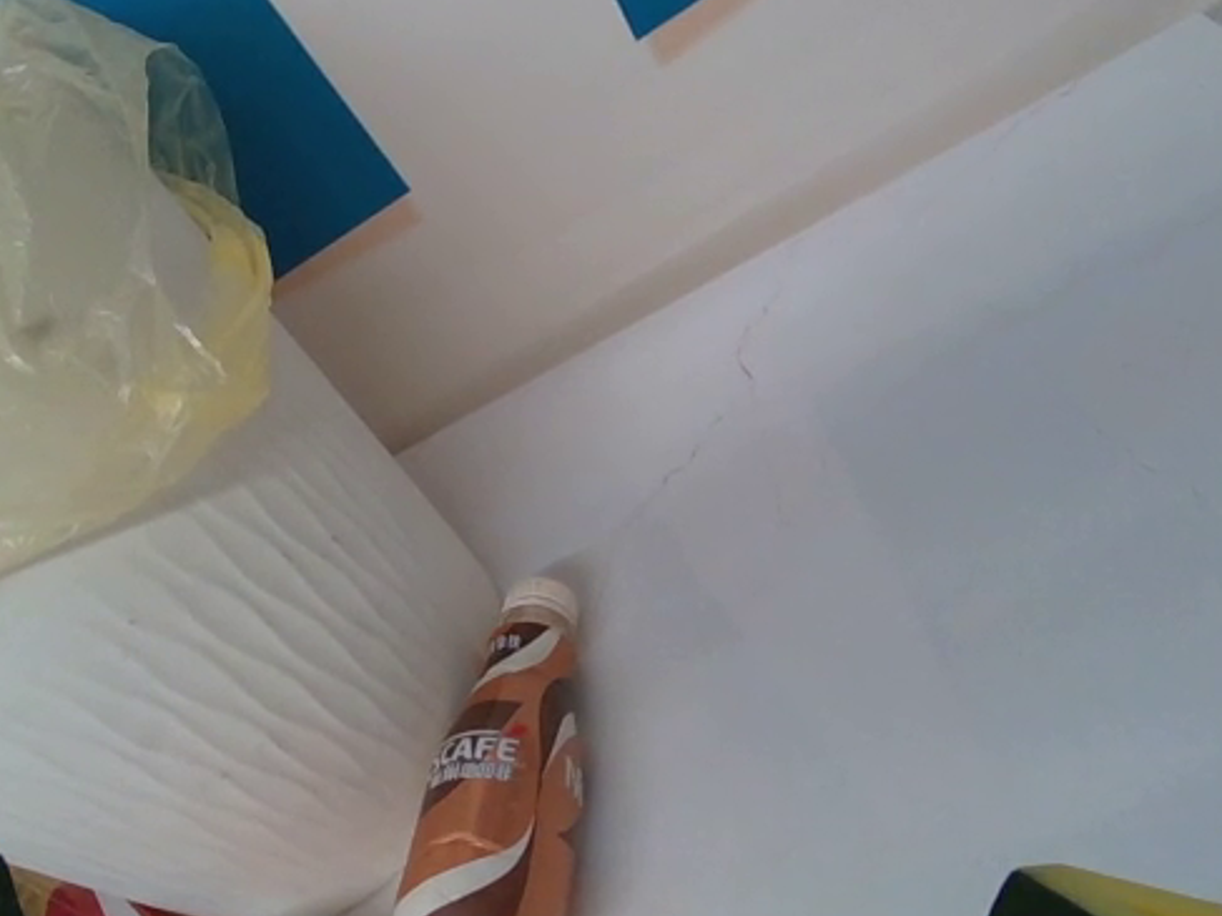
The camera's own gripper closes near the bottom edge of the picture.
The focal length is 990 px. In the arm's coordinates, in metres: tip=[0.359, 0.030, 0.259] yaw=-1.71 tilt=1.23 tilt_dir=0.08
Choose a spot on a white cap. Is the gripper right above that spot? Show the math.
White cap: pixel (545, 598)
Going straight down, the gripper lands: below the image
Gap right in the image ≈ -0.108 m
Gap up in the image ≈ 0.226 m
Image right, in the arm's axes = (cos(yaw), sin(yaw)) = (cos(-1.71), sin(-1.71)) = (-0.139, -0.990)
Image up, in the arm's axes = (-sin(yaw), cos(yaw)) = (0.990, -0.139)
Move = gap right * image right + gap up * image up = -0.108 * (-0.139, -0.990) + 0.226 * (0.990, -0.139) = (0.239, 0.076) m
Target = tip + move = (0.359, 0.030) + (0.239, 0.076) = (0.598, 0.106) m
Length of the move = sqrt(0.239^2 + 0.076^2) = 0.251 m
Lined up (within 0.02 m)? 0.251 >= 0.02, so no
